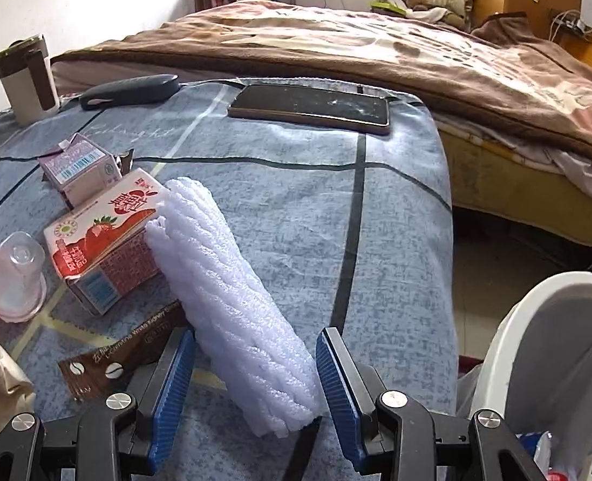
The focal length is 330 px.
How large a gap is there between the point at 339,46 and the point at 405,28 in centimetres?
66.8

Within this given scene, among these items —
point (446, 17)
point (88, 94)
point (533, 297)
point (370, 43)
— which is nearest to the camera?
point (533, 297)

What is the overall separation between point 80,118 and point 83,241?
293 millimetres

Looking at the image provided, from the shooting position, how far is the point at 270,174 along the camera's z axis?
228 millimetres

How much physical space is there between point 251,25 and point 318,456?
128.3 cm

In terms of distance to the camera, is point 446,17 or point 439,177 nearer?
point 439,177

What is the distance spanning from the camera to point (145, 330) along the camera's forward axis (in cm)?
12.4

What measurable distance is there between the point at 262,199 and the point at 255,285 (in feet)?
0.318

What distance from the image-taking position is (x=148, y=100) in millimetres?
340

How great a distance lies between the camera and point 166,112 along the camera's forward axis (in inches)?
12.49

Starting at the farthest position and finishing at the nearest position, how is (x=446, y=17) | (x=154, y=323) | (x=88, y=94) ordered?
(x=446, y=17) > (x=88, y=94) > (x=154, y=323)

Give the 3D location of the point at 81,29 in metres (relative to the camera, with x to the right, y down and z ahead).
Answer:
(-1.039, -1.113, 1.179)

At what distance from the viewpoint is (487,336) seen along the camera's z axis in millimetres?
687

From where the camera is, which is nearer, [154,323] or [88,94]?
[154,323]

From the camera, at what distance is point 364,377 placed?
0.090 meters

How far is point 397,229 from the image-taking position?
7.23 inches

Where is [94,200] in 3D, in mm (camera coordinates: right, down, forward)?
(-111, -24, 160)

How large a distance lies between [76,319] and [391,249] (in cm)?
17.2

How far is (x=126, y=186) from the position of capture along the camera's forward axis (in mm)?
166

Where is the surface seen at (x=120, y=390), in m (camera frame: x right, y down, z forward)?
(-0.067, 0.059, 0.108)

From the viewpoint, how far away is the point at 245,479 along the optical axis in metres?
0.097

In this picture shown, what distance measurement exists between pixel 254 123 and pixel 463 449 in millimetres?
283
